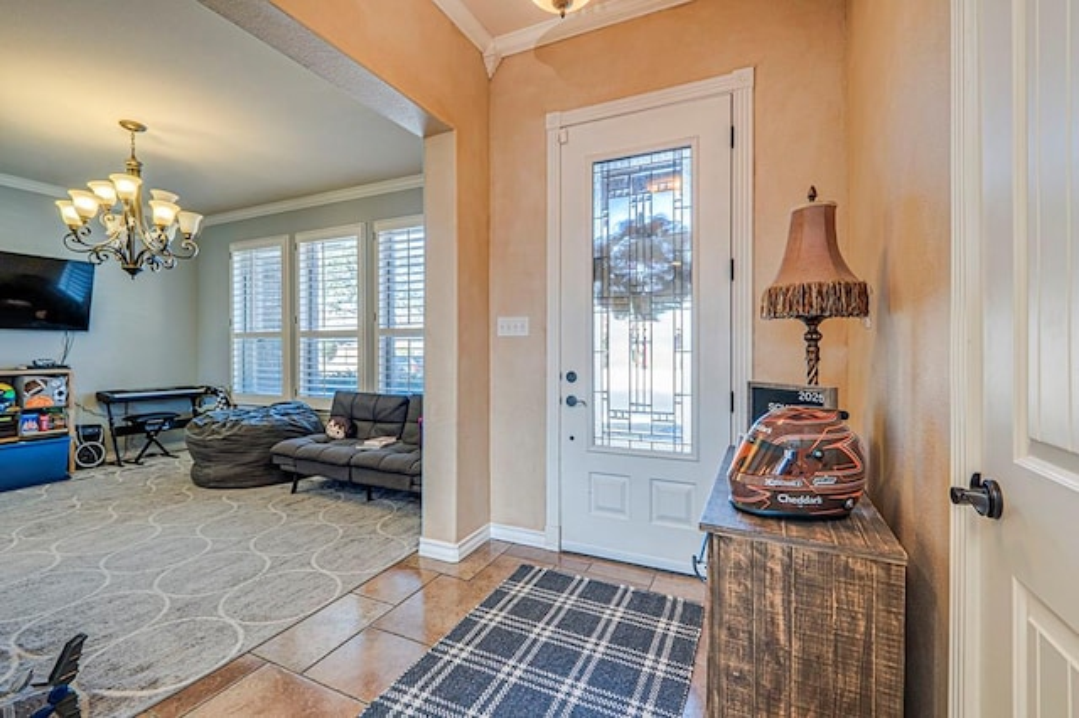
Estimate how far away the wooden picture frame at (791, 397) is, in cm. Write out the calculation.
Edges: (747, 403), (838, 403)
Actual size ~ 32.7 cm
Size in pixels = 838 - 747 = 91 px
Focal length ~ 470 px
Depth = focal length * actual size / size in pixels = 470 * 32.7 / 91 = 168.9 cm
